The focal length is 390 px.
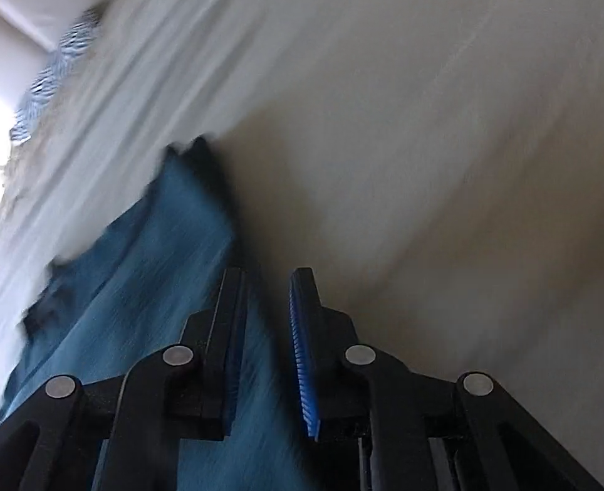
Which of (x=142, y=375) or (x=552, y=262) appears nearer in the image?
(x=142, y=375)

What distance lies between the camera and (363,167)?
0.182 metres

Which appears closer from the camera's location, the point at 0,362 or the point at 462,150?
the point at 462,150

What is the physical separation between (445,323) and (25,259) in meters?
0.682

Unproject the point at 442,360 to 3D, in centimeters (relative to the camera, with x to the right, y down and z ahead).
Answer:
(5.0, 4.2, 13.0)

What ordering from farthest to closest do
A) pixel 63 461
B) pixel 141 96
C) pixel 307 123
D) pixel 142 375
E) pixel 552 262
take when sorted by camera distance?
pixel 141 96 → pixel 307 123 → pixel 552 262 → pixel 142 375 → pixel 63 461

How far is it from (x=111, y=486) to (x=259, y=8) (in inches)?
14.22

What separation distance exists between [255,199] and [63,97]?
113.7 centimetres

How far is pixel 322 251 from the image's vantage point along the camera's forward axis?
180 mm

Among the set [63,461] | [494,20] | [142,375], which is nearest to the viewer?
[63,461]

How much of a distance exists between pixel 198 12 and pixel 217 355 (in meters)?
0.456

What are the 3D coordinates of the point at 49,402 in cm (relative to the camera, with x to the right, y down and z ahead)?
(-4.6, 3.2, 5.9)

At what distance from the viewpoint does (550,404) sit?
3.91 inches

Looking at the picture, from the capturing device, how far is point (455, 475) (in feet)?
0.194

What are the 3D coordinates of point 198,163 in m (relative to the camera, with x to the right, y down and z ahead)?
(-0.068, -0.053, 0.247)

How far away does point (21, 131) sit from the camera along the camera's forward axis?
1.403 meters

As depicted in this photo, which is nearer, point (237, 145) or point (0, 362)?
point (237, 145)

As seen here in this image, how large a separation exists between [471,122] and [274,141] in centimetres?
12.1

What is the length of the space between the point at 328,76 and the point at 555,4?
0.460 ft

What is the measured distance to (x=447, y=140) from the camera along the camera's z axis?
15.6cm

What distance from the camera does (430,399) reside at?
73 mm

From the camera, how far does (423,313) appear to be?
5.53 inches

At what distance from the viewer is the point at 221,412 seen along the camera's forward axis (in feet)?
0.227
